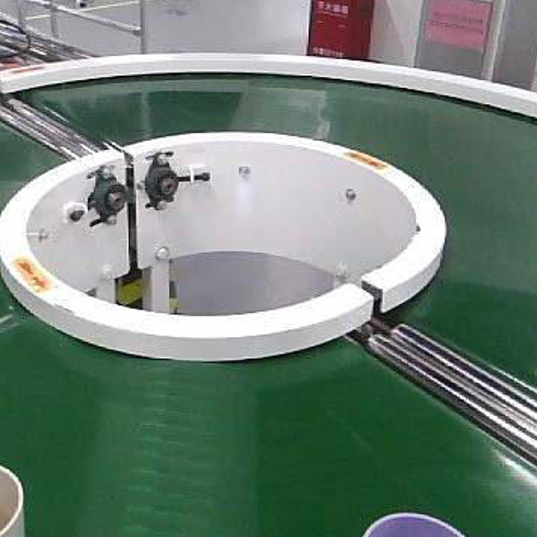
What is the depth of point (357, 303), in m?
0.863
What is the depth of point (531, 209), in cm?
117.0
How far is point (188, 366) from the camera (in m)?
0.810
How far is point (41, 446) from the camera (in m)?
0.716
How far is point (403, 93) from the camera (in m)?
1.697
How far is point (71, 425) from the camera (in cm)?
74.2
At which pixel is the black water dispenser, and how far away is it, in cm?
(465, 43), 332.0 cm
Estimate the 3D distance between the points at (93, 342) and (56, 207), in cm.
36.2
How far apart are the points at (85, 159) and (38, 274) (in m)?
0.358
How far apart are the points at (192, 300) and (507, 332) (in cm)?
144.4
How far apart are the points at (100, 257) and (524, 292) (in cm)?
67.2
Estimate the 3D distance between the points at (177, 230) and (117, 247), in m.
0.128
